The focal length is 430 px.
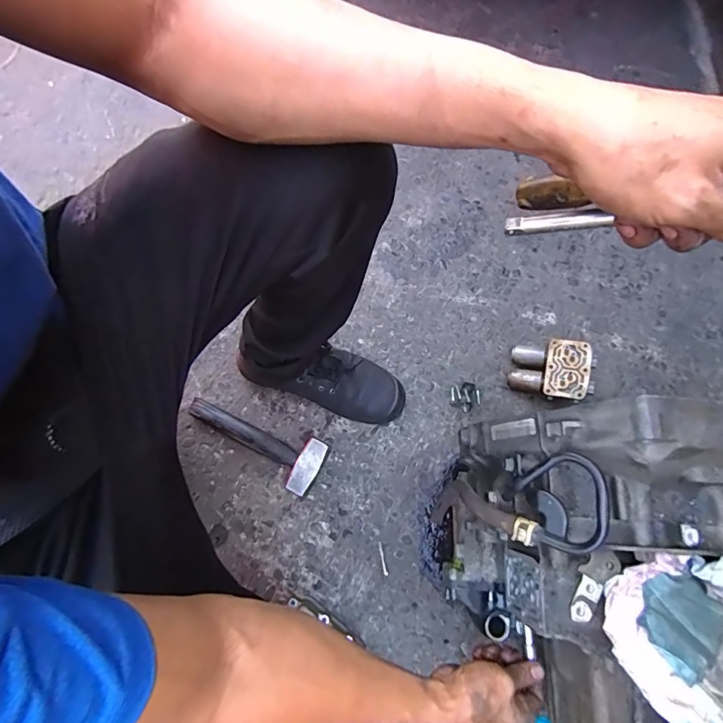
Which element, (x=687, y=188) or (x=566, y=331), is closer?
(x=687, y=188)

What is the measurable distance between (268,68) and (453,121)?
4.21 inches

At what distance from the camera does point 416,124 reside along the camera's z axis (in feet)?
0.807

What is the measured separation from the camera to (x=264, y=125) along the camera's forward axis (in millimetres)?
266

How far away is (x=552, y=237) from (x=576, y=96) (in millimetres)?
718

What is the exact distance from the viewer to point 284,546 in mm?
694

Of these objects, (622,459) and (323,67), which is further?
(622,459)

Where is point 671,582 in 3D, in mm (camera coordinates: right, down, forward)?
(267, 190, 372)

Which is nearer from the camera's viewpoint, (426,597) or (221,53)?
(221,53)

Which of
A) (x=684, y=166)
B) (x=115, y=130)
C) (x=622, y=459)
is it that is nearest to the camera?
(x=684, y=166)

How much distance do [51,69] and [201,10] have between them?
39.19 inches

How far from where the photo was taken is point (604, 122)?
210 mm

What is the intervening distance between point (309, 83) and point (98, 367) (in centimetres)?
31.1

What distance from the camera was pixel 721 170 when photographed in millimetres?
211

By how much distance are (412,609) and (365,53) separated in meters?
0.706

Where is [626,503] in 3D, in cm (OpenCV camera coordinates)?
(23.4, 12.5, 38.0)

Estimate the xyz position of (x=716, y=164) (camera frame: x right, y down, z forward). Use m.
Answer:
(0.172, -0.096, 0.209)

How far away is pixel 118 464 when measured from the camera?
39.7 centimetres

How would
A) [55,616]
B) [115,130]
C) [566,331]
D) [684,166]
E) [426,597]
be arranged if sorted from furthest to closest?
1. [115,130]
2. [566,331]
3. [426,597]
4. [55,616]
5. [684,166]

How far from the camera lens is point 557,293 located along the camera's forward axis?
834 millimetres

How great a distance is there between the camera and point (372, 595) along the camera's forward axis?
2.210 feet

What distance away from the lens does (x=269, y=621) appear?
0.370 meters

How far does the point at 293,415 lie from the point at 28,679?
55.1 cm
